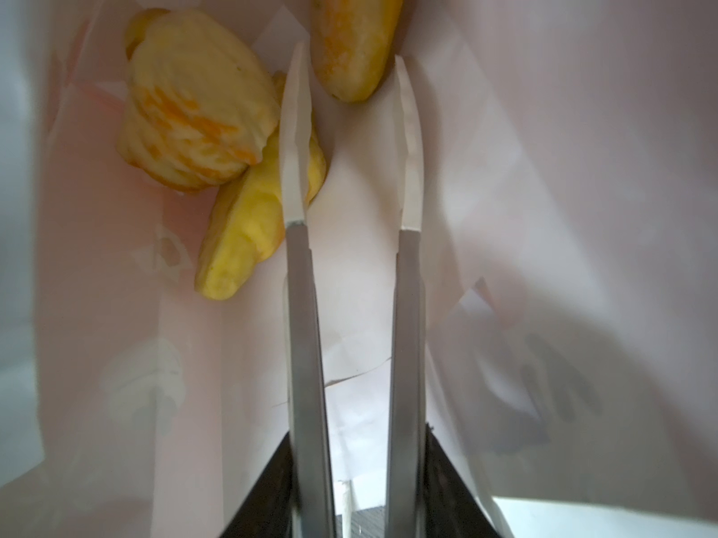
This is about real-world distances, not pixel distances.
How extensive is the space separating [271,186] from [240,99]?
0.128ft

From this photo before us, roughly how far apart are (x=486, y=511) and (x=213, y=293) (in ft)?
0.547

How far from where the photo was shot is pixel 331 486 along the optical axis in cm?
7.8

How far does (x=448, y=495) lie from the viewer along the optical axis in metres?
0.069

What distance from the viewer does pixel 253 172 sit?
0.158 meters

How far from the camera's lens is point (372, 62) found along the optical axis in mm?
140

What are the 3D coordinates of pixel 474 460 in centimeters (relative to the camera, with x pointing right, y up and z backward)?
(4.6, -7.2, -12.0)

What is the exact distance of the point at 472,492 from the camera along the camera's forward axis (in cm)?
6.7

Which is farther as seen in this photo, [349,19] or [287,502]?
[349,19]

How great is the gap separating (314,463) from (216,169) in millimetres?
136

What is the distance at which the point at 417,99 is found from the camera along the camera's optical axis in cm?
14.2

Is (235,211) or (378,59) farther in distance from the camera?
(235,211)

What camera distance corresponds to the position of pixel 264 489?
6.8 centimetres

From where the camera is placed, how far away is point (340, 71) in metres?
0.144

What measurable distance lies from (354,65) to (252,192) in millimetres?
77

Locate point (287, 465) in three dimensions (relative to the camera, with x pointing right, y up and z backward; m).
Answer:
(-0.018, -0.046, -0.076)

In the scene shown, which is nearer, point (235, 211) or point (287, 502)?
point (287, 502)
